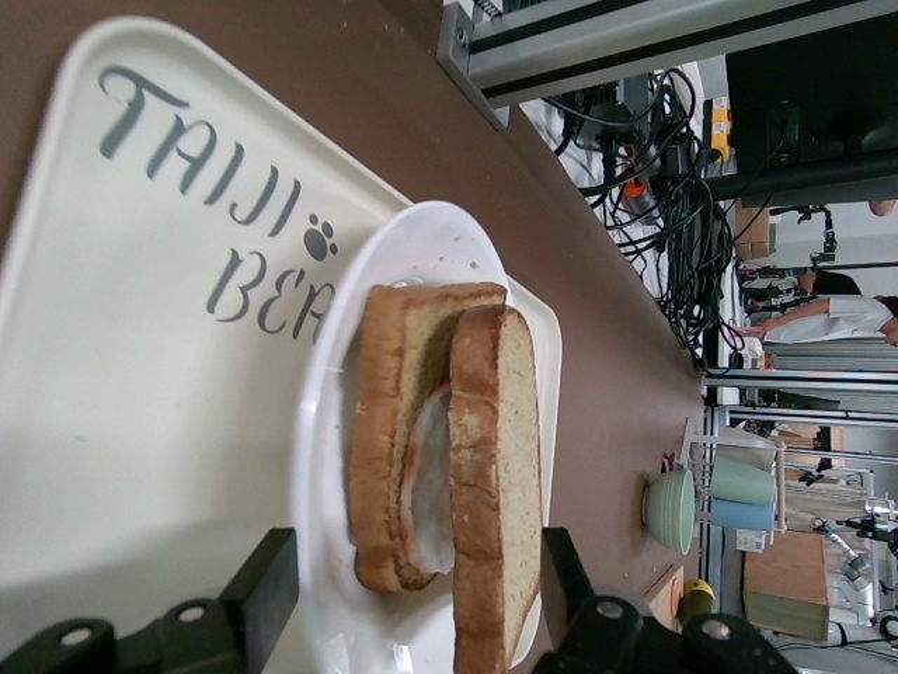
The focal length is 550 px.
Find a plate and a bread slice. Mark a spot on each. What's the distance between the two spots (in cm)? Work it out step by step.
Plate: pixel (362, 631), depth ≈ 19.3 cm
Bread slice: pixel (410, 322), depth ≈ 20.2 cm
Offset in the image plane ≈ 11.2 cm
Depth offset = 20.2 − 19.3 = 0.9 cm
Straight-line distance = √(offset in the image plane² + depth offset²) = √(11.2² + 0.9²) = 11.2 cm
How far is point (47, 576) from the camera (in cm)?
14.9
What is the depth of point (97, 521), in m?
0.160
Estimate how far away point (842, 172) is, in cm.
80.2
